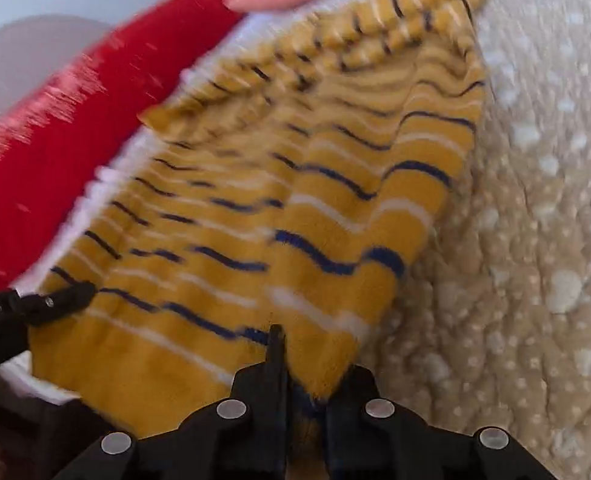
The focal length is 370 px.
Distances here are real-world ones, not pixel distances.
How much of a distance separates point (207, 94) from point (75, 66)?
0.437 meters

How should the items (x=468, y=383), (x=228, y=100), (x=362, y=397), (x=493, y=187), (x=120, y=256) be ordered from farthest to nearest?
(x=228, y=100)
(x=120, y=256)
(x=493, y=187)
(x=468, y=383)
(x=362, y=397)

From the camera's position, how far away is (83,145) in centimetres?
58.4

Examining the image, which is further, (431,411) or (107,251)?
(107,251)

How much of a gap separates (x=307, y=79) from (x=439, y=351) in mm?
279

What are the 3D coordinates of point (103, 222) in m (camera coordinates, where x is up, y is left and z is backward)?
(0.016, 0.176, -0.309)

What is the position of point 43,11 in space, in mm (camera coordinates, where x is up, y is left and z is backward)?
(1111, 1227, -1247)

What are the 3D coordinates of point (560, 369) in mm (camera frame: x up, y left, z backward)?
(-47, -96, -104)

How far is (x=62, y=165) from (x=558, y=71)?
70.4cm

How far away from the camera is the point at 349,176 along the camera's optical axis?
19.7 centimetres

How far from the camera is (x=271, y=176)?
249 mm

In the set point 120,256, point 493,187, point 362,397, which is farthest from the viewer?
point 120,256

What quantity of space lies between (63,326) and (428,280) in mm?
241

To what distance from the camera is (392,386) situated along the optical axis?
14.0cm

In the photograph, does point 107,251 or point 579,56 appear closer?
point 579,56

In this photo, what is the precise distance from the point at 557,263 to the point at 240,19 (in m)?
1.098

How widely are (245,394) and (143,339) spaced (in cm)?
14.1

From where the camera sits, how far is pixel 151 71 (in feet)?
2.186

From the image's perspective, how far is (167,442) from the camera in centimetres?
7.3

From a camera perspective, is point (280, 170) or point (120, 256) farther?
point (120, 256)

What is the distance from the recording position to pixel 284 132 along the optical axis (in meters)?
0.282

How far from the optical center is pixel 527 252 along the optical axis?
0.134 m

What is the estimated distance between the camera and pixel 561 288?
117mm
